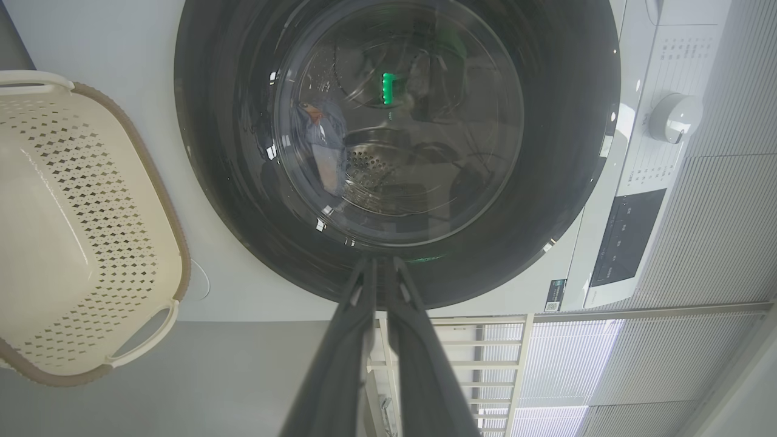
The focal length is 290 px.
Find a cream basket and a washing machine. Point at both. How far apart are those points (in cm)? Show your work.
Cream basket: pixel (95, 255), depth ≈ 38.8 cm
Washing machine: pixel (468, 123), depth ≈ 35.0 cm
Difference across the image ≈ 52.6 cm
Depth difference = 38.8 − 35.0 = 3.8 cm
Total distance = √(difference across the image² + depth difference²) = √(52.6² + 3.8²) = 52.7 cm
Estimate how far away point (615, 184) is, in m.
0.34
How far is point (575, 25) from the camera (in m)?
0.25
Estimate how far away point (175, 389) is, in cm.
49.9
